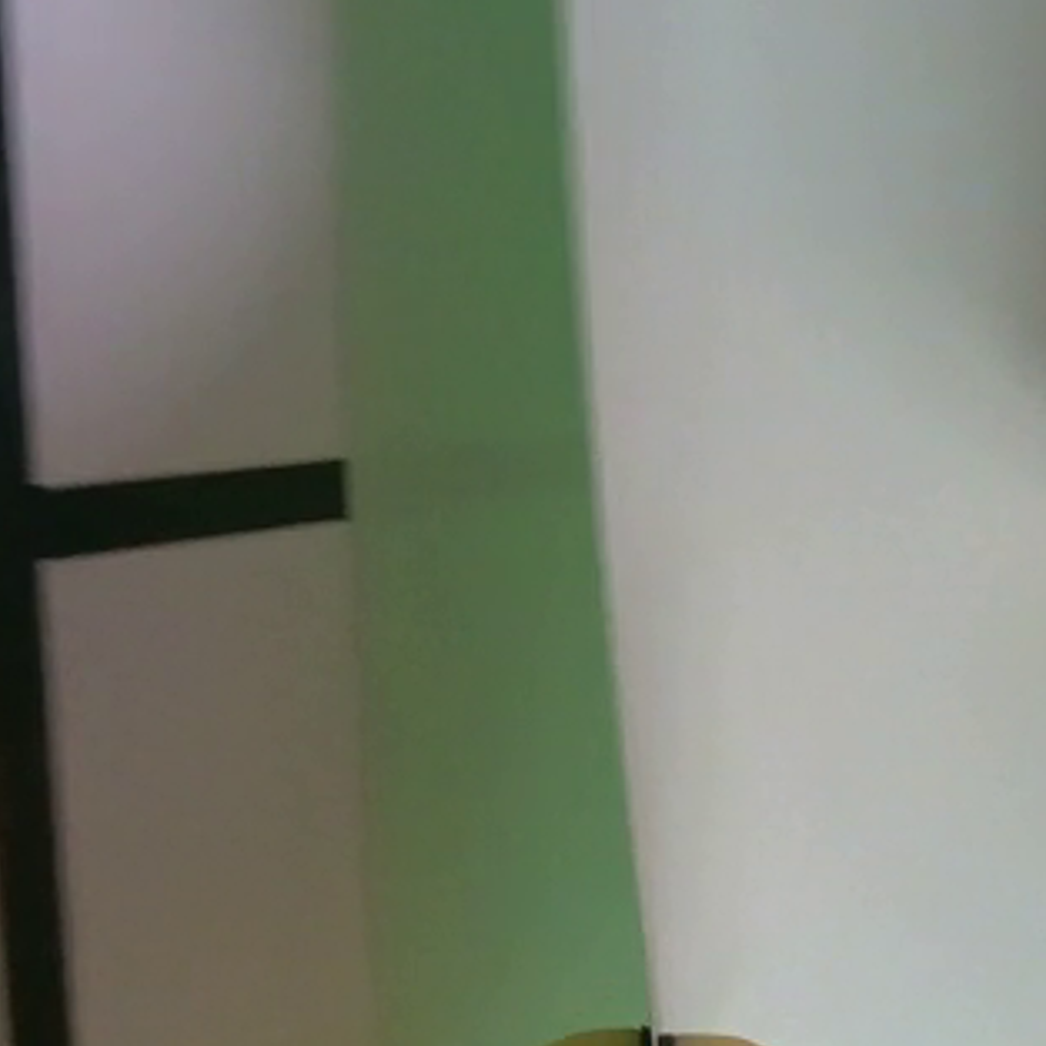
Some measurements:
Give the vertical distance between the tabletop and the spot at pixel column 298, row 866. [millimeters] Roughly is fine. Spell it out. Zero millimetres.
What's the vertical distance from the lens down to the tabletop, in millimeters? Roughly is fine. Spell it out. Sixty-eight millimetres.
